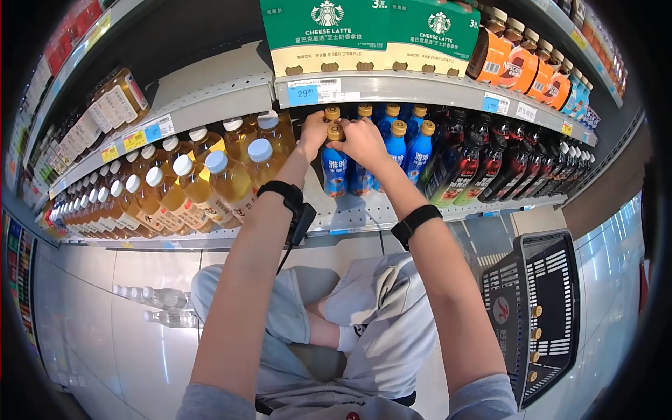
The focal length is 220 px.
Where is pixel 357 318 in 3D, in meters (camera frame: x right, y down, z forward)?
(0.061, 0.241, 0.438)

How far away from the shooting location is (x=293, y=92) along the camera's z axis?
29.0cm

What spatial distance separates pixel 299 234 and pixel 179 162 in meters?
0.27

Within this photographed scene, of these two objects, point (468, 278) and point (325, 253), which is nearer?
point (468, 278)

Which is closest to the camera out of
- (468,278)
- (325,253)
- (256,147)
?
(468,278)

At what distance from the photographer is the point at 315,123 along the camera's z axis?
1.216ft

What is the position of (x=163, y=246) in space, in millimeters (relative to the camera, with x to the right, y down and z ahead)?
(-554, 116, 551)

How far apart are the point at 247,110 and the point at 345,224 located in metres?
0.35

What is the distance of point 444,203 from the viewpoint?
0.51m

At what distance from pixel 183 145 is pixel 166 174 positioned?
0.259ft

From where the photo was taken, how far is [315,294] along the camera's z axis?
580 millimetres

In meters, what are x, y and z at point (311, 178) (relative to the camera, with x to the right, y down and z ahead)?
(-0.052, -0.090, 0.584)

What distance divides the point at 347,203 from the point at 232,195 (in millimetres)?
288

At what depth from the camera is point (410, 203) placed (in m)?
0.27

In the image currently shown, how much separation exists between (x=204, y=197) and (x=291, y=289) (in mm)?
285

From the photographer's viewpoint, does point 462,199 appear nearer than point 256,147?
No

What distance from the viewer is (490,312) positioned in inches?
18.73

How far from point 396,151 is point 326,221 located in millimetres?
239

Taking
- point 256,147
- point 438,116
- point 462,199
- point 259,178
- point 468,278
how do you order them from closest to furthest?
point 468,278 < point 256,147 < point 259,178 < point 438,116 < point 462,199

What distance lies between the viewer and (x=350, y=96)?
30.1 cm

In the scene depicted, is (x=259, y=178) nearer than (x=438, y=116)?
Yes

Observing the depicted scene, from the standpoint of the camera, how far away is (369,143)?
1.076ft

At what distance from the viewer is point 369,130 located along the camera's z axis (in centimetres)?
33.6
